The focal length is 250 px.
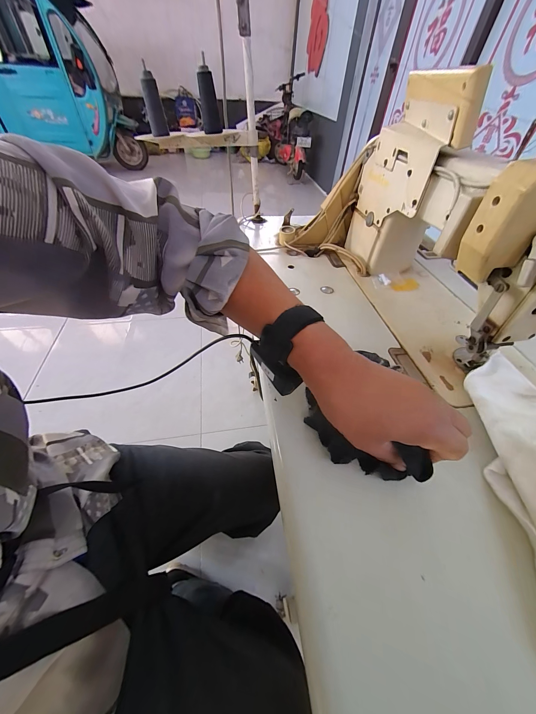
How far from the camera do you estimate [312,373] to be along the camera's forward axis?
0.23 metres

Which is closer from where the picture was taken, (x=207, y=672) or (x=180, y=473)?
(x=207, y=672)

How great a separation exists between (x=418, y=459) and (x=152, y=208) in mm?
339

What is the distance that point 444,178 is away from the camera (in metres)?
0.35

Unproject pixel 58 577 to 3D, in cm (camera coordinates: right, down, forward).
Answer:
(-24.6, 25.9, 29.8)

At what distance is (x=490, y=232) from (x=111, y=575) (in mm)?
616

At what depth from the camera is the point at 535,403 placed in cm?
29.3

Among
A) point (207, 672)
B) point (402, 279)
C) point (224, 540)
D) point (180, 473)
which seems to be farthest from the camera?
point (224, 540)

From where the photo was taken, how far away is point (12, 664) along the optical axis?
0.24 metres

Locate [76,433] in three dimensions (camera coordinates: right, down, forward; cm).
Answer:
(-37.9, 15.3, 50.2)

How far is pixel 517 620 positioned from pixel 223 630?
405mm

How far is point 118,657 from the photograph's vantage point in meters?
0.32

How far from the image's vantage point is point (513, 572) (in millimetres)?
221

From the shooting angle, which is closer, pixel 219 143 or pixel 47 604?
pixel 47 604

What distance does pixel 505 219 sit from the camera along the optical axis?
0.24m

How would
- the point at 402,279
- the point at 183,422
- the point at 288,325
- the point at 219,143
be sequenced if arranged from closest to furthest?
the point at 288,325 < the point at 402,279 < the point at 219,143 < the point at 183,422

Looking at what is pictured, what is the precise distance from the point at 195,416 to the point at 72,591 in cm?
88.8

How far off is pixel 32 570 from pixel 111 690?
17.5 centimetres

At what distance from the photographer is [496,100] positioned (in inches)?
61.12

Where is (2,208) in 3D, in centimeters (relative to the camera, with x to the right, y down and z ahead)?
(-18.5, -10.4, 17.7)

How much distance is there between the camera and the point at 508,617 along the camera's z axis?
0.667 feet

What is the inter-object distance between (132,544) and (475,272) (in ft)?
2.00

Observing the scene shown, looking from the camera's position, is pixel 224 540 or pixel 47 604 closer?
pixel 47 604
